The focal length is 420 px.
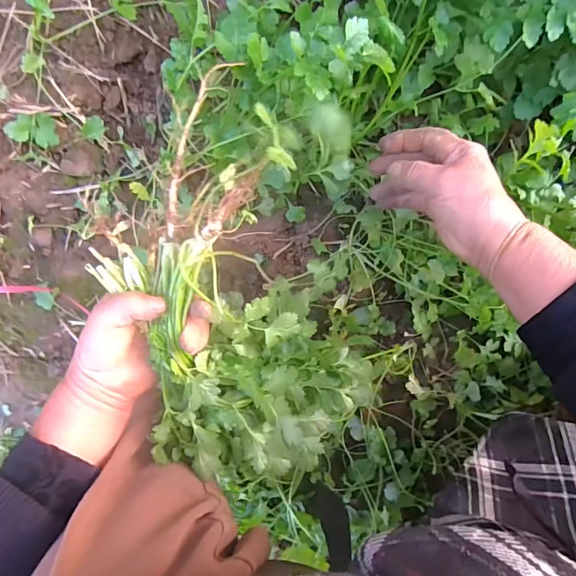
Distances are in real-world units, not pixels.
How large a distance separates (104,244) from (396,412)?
0.456 meters

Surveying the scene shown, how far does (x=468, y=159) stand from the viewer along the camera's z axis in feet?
1.024

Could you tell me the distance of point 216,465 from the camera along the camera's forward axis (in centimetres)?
34.0

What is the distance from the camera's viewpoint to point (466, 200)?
297mm

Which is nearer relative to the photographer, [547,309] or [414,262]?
[547,309]

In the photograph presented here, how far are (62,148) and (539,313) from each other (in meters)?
0.528

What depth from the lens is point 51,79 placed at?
1.536ft

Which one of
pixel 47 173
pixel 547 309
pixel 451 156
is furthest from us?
pixel 47 173

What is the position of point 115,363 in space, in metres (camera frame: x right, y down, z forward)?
(-0.130, 0.057, 0.319)

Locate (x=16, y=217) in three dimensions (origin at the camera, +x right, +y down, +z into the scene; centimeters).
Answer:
(-33.4, -8.7, 51.9)

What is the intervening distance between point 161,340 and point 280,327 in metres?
0.097

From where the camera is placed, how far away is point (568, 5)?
33.6cm

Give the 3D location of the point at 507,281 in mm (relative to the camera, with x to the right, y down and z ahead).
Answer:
(158, -5, 303)

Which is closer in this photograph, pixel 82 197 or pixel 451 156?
pixel 451 156

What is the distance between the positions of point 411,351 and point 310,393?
0.227 metres

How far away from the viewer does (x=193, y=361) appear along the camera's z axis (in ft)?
1.075

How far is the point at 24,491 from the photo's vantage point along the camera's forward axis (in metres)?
0.271

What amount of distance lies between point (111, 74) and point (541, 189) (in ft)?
1.532

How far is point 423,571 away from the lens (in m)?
0.155

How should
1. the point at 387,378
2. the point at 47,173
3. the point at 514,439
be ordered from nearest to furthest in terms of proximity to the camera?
the point at 514,439 → the point at 47,173 → the point at 387,378

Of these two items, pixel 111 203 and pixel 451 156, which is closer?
pixel 451 156

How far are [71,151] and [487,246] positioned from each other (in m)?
0.471

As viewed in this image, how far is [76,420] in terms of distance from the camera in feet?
0.995
